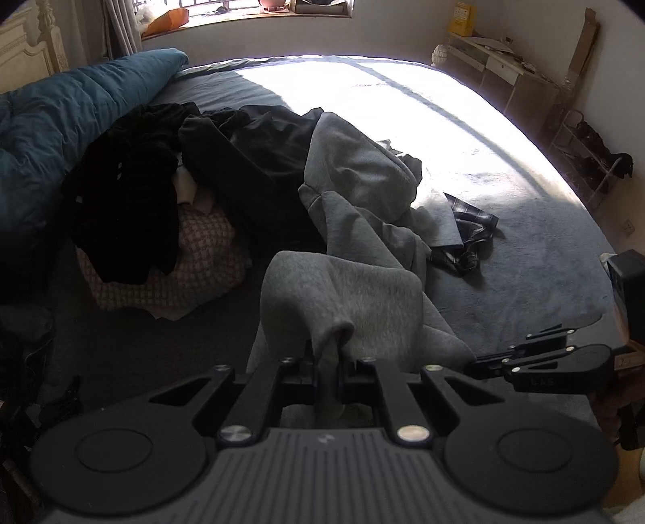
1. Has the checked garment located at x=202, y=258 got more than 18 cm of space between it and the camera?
Yes.
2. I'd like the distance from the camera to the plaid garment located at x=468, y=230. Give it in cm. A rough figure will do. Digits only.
57
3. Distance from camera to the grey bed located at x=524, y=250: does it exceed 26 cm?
Yes.
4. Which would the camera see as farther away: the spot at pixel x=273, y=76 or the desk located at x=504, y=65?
desk located at x=504, y=65
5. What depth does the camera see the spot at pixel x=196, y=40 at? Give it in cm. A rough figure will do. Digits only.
128
